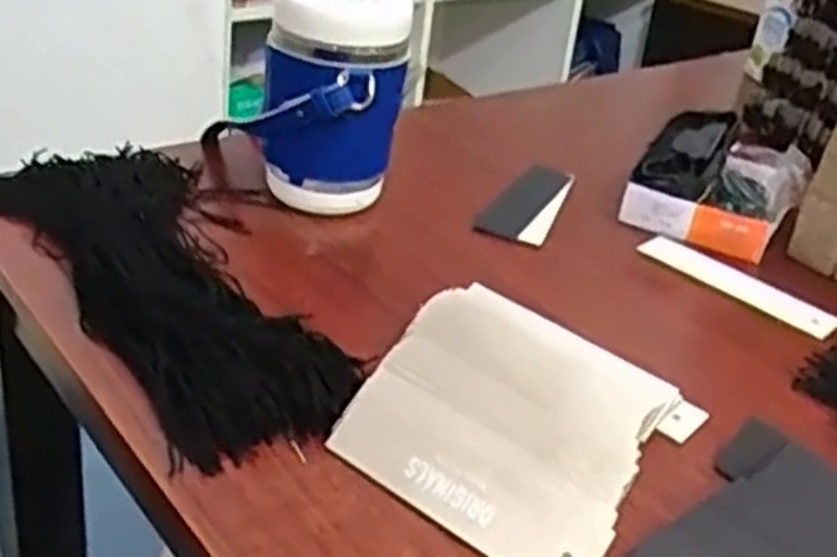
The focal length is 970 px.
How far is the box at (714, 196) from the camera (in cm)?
68.9
